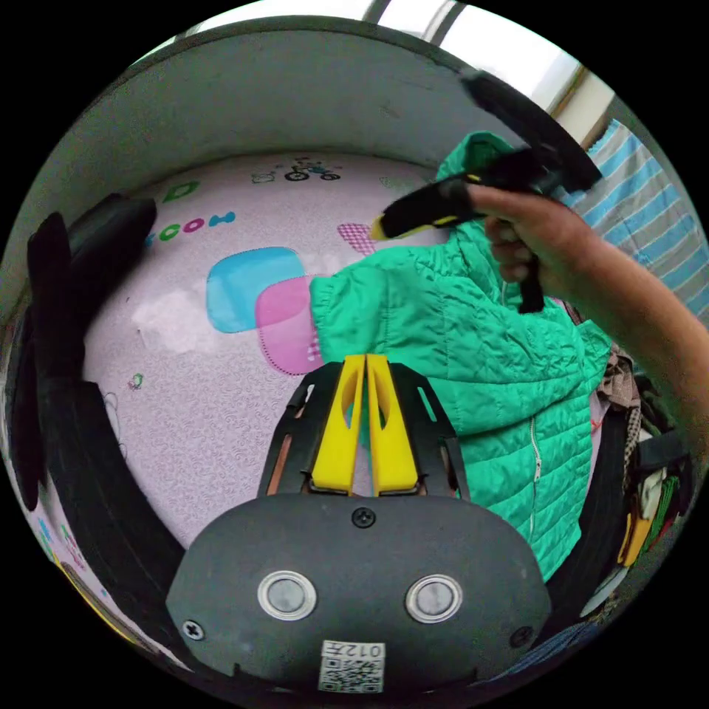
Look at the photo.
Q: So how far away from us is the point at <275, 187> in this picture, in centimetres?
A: About 29.1 cm from the camera.
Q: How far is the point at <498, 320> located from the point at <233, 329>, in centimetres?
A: They're about 32.9 cm apart.
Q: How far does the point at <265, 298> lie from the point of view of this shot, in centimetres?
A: I'd say 21.6 cm.
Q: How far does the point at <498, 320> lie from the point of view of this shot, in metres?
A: 0.243 m, roughly.
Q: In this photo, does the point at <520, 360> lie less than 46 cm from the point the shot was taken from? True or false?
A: true
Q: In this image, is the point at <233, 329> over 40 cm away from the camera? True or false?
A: false
